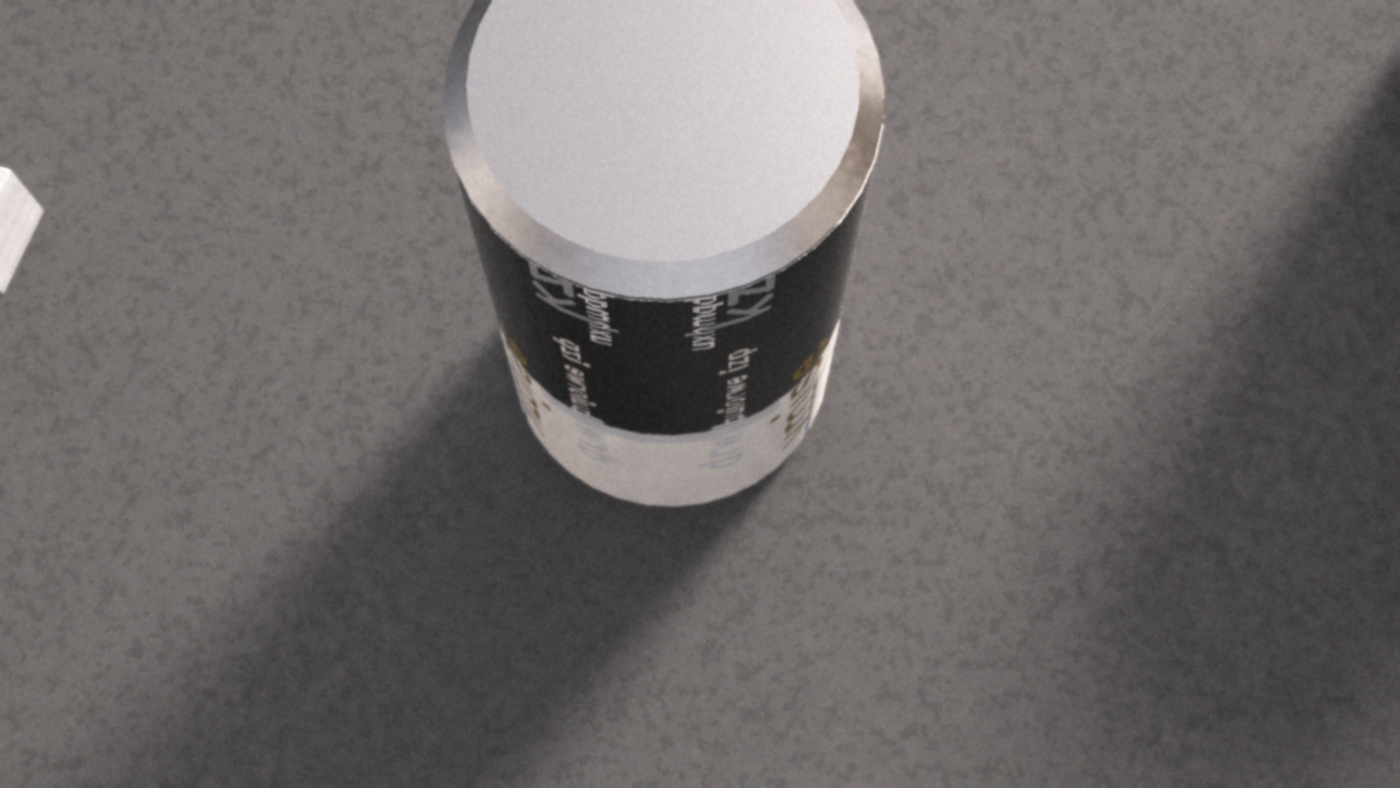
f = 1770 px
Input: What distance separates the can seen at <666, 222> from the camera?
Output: ~25.3 centimetres
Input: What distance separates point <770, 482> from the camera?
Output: ~36.8 centimetres
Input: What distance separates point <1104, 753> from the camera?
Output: ~35.0 centimetres
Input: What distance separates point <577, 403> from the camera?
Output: ~31.1 centimetres
